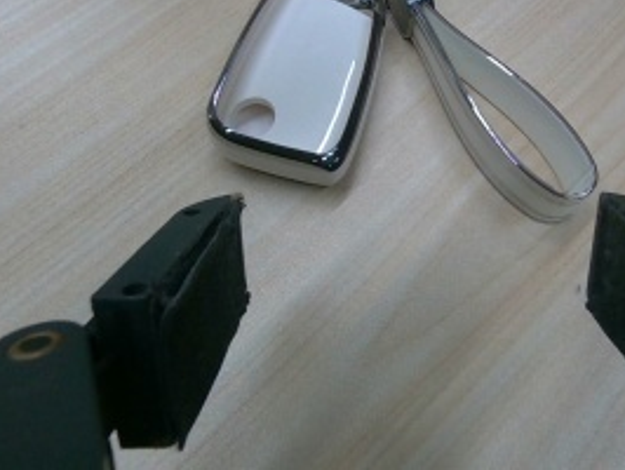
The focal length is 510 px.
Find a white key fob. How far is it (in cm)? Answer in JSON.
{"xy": [292, 88], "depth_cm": 14.4}
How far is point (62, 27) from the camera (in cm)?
16.4
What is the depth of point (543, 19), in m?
0.172
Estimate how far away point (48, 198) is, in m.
0.140
